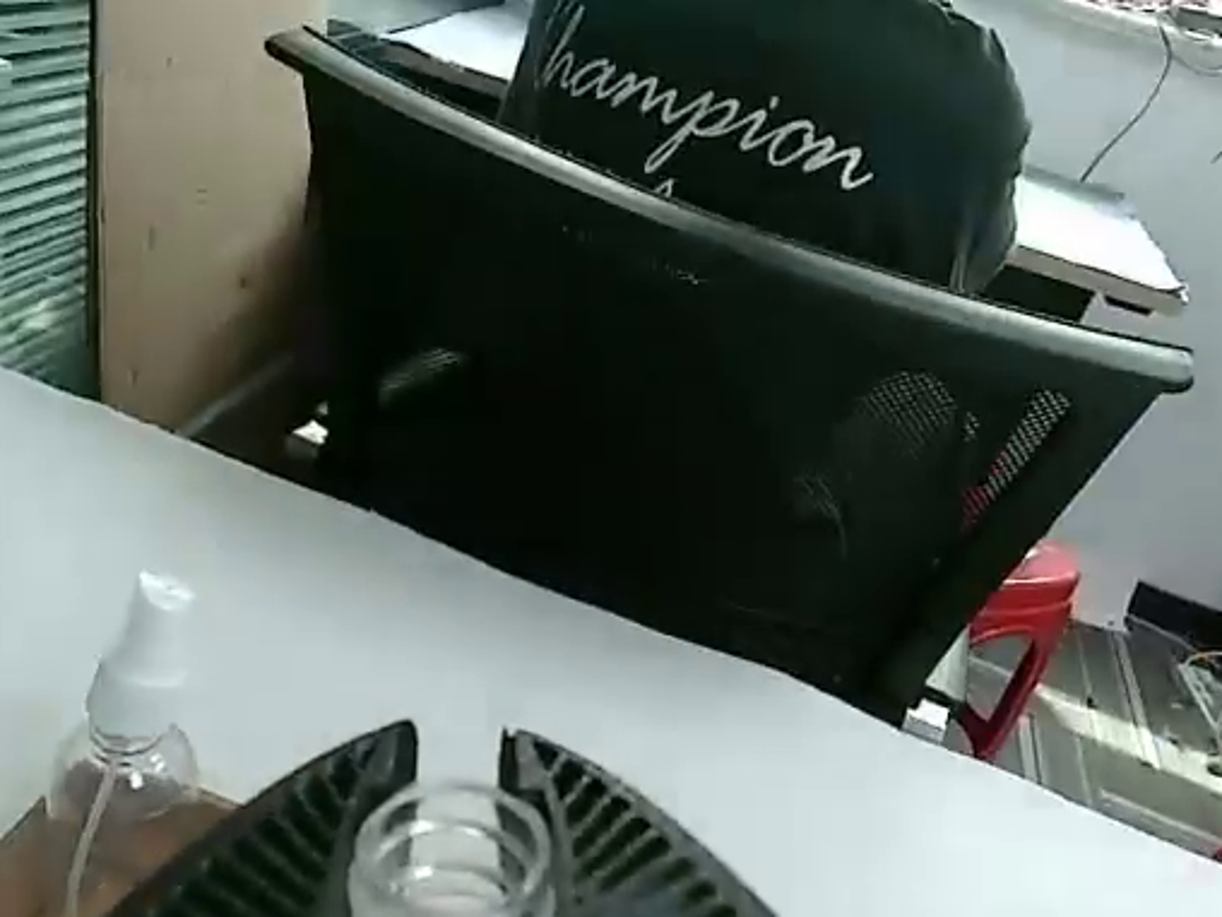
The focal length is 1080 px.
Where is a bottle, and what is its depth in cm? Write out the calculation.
Pixel: (126, 768)
Edge pixels: (66, 742), (192, 800)
Apparent span = √((192 − 66)² + (800 − 742)²) = 139 px
Real span ≈ 3.9 cm
Distance from the camera = focal length × real span / apparent span = 1080 × 3.9 / 139 = 30.3 cm
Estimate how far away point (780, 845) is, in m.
0.461
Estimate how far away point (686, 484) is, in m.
0.636
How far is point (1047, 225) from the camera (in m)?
1.537
